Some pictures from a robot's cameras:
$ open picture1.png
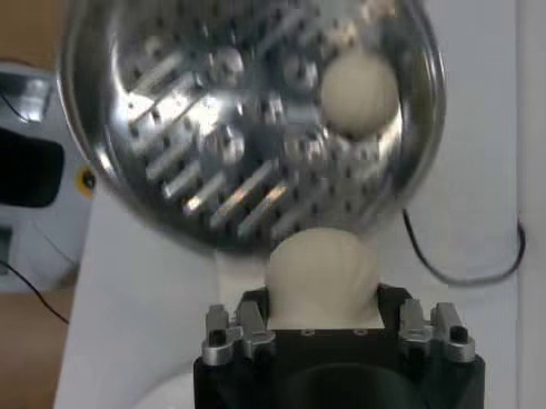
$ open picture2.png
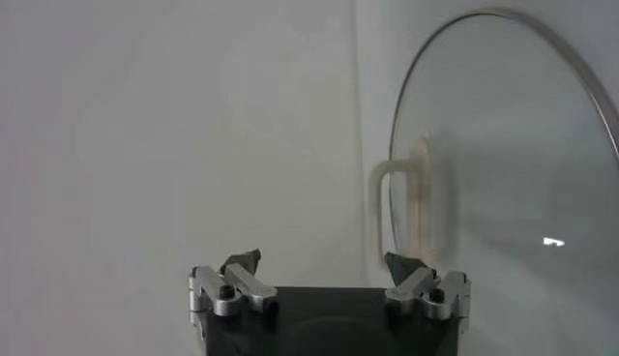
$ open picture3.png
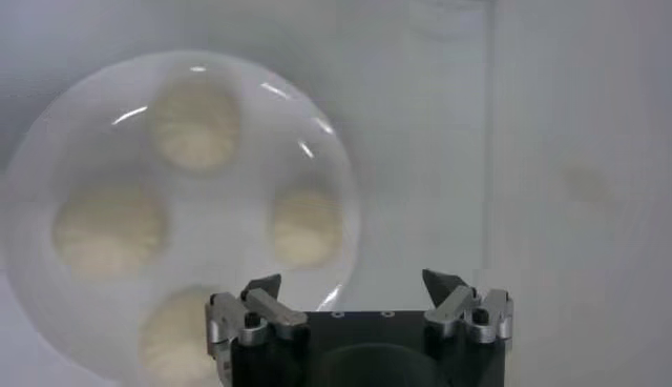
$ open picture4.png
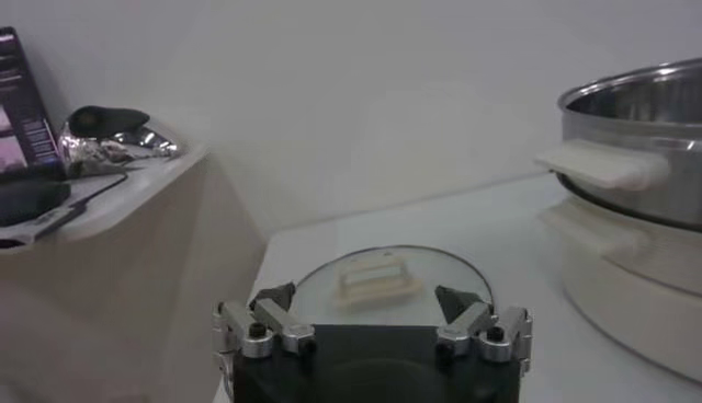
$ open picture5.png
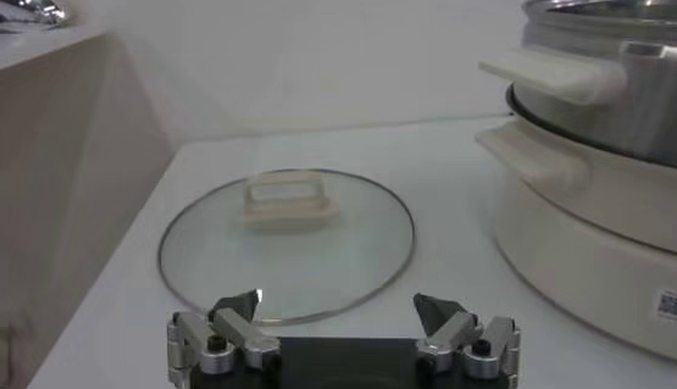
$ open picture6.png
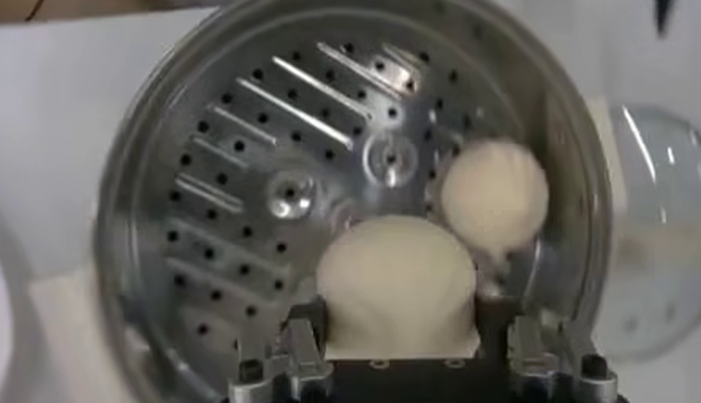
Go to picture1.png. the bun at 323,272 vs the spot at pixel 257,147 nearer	the bun at 323,272
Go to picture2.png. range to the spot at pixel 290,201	54.3 cm
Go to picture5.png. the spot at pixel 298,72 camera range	65.8 cm
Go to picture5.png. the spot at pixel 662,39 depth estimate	21.7 cm
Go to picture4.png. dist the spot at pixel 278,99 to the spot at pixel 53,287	64.1 cm
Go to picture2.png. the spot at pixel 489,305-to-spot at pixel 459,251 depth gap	3.3 cm
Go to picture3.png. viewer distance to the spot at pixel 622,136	49.4 cm
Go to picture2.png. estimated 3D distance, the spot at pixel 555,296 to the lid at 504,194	6.0 cm
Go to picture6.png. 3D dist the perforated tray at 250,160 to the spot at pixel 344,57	9.1 cm
